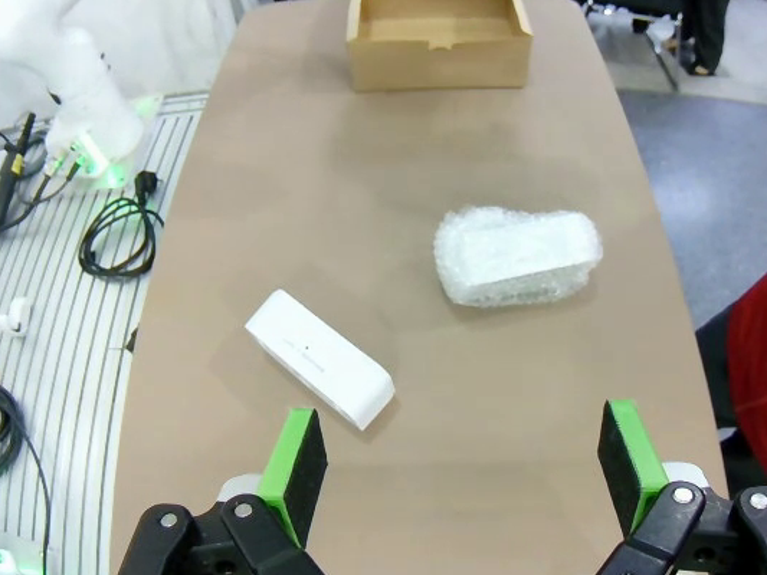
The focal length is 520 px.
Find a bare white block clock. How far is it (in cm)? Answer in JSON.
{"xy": [320, 358], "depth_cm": 41.7}
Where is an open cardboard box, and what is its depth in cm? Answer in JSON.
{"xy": [438, 23], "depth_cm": 78.5}
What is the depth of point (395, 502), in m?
0.424
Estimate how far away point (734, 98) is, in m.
2.129
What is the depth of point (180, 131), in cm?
84.2
